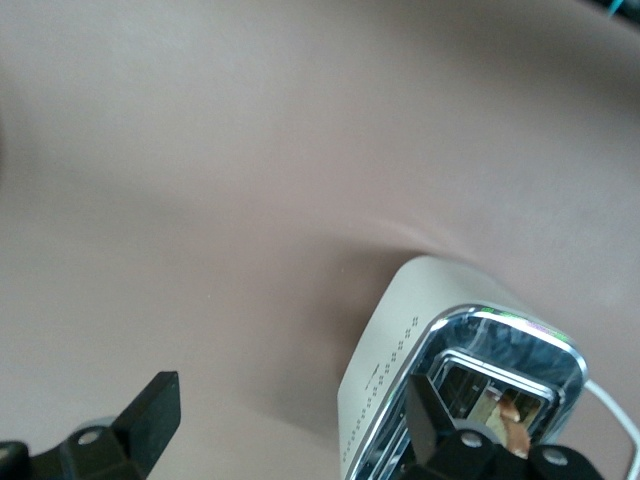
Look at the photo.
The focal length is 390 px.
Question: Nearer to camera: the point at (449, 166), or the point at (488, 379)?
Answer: The closer one is the point at (488, 379).

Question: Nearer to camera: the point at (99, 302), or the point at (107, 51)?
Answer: The closer one is the point at (107, 51).

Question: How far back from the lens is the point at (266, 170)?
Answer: Maybe 464 millimetres.

